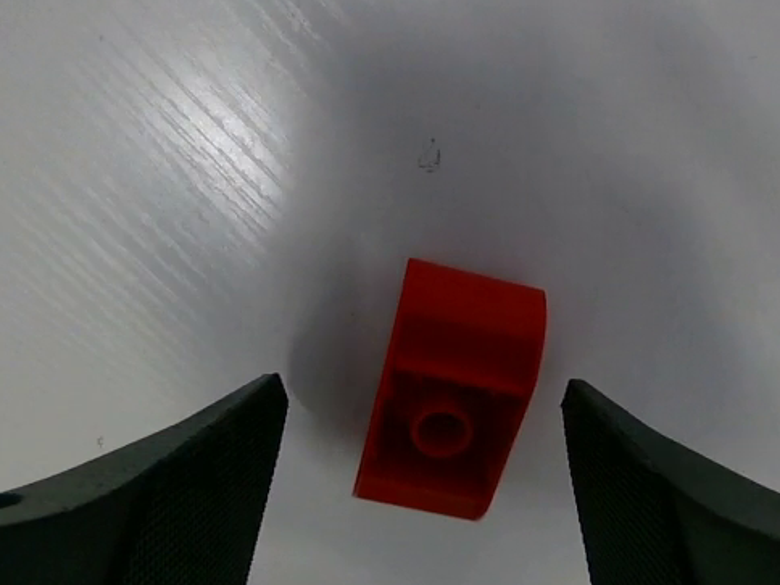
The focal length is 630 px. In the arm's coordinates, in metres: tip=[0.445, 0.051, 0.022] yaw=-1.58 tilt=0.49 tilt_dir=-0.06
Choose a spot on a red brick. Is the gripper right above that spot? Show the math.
Red brick: at (452, 387)
Going straight down, the gripper lands at: (420, 388)
Gap right in the picture: about 0.007 m
Gap up in the picture: about 0.006 m
Picture right, in the arm's axes = (cos(yaw), sin(yaw)) = (cos(-1.58), sin(-1.58)) = (-0.009, -1.000)
Picture up, in the arm's axes = (-sin(yaw), cos(yaw)) = (1.000, -0.009)
Move = gap right * picture right + gap up * picture up = 0.007 * (-0.009, -1.000) + 0.006 * (1.000, -0.009) = (0.006, -0.007) m
New position = tip + move = (0.445, 0.051) + (0.006, -0.007) = (0.451, 0.044) m
Distance to move = sqrt(0.006^2 + (-0.007)^2) = 0.009 m
Lined up (within 0.02 m)? 0.009 < 0.02, so yes
